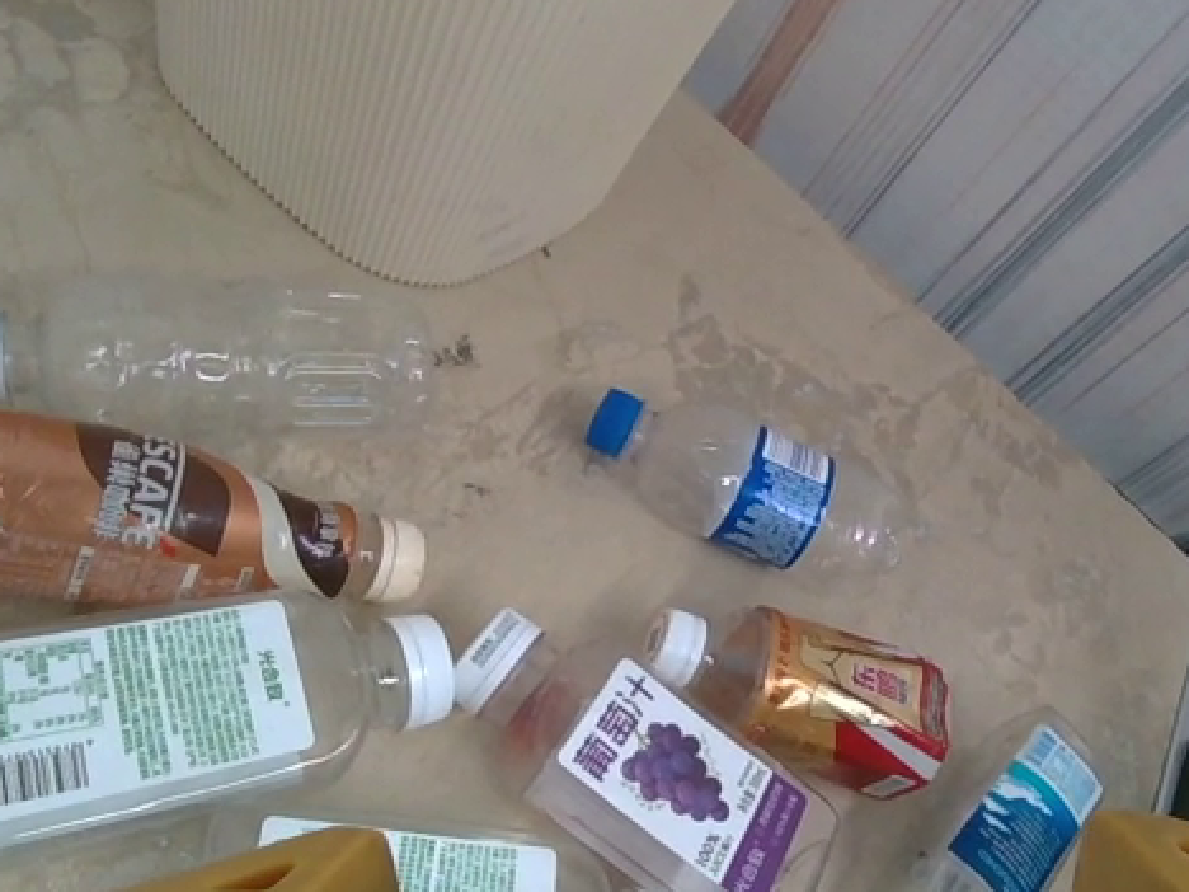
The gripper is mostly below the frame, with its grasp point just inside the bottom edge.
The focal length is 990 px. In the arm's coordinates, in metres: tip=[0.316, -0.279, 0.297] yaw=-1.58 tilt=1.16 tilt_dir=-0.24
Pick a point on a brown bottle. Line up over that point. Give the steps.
Brown bottle: pixel (148, 506)
Going straight down, the gripper lands: below the image
Gap right in the image ≈ -0.090 m
Gap up in the image ≈ 0.155 m
Image right, in the arm's axes = (cos(yaw), sin(yaw)) = (cos(-1.58), sin(-1.58)) = (-0.009, -1.000)
Image up, in the arm's axes = (-sin(yaw), cos(yaw)) = (1.000, -0.009)
Move = gap right × image right + gap up × image up = -0.090 × (-0.009, -1.000) + 0.155 × (1.000, -0.009) = (0.156, 0.089) m
Target = tip + move = (0.316, -0.279) + (0.156, 0.089) = (0.472, -0.190) m
Length of the move = √(0.156² + 0.089²) = 0.180 m
Lined up already (within 0.02 m)? 0.180 ≥ 0.02, so no
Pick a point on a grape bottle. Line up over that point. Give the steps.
Grape bottle: pixel (679, 786)
Going straight down, the gripper lands: below the image
Gap right in the image ≈ 0.106 m
Gap up in the image ≈ 0.108 m
Image right, in the arm's axes = (cos(yaw), sin(yaw)) = (cos(-1.58), sin(-1.58)) = (-0.009, -1.000)
Image up, in the arm's axes = (-sin(yaw), cos(yaw)) = (1.000, -0.009)
Move = gap right × image right + gap up × image up = 0.106 × (-0.009, -1.000) + 0.108 × (1.000, -0.009) = (0.107, -0.107) m
Target = tip + move = (0.316, -0.279) + (0.107, -0.107) = (0.423, -0.386) m
Length of the move = √(0.107² + (-0.107)²) = 0.151 m
Lined up already (within 0.02 m)? 0.151 ≥ 0.02, so no
